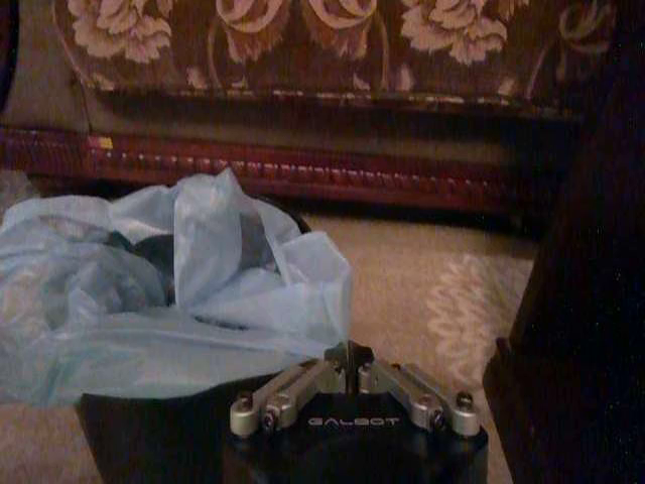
Give the depth of the surface at (67, 267) relative to the camera. Answer in cm. Tell me briefly. Answer: 23.4 cm from the camera.
How far away from the viewer does the garbage bag seen at (203, 291) sit in cm? Tell me briefly. Answer: Depth: 24.4 cm.
Is the surface at (393, 183) at less than 200 cm from the camera? Write 1 for yes and 0 for no. Answer: 1
Tell me which of the surface at (627, 27) and the surface at (45, 374) sits nearer to the lens. Tell me briefly. Answer: Looks like the surface at (45, 374).
Checking: how far is the surface at (475, 136) from the surface at (393, 183) in cm? Tell me briefly. Answer: About 19.3 cm.
